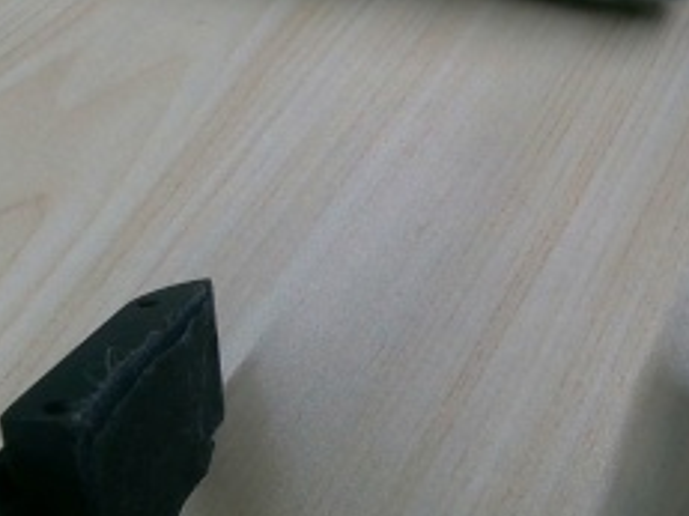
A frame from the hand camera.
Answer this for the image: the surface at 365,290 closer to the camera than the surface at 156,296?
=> no
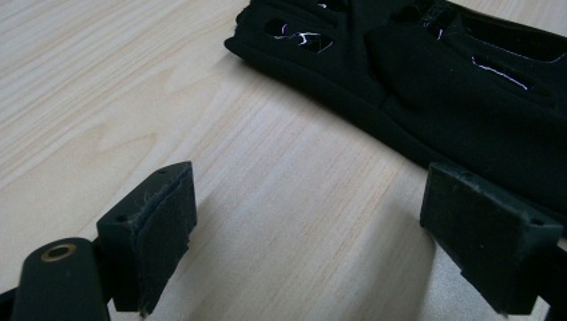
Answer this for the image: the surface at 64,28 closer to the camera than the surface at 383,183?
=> no
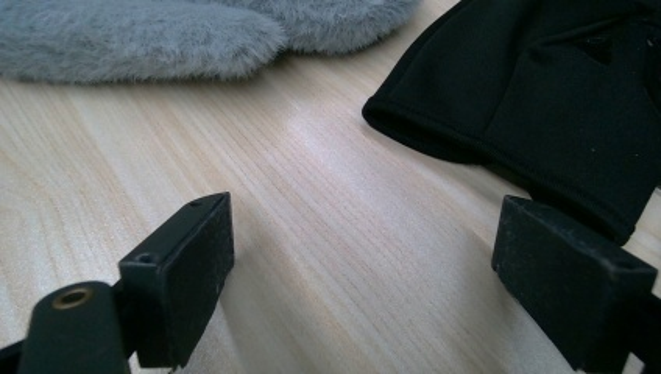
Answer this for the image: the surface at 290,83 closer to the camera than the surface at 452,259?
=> no
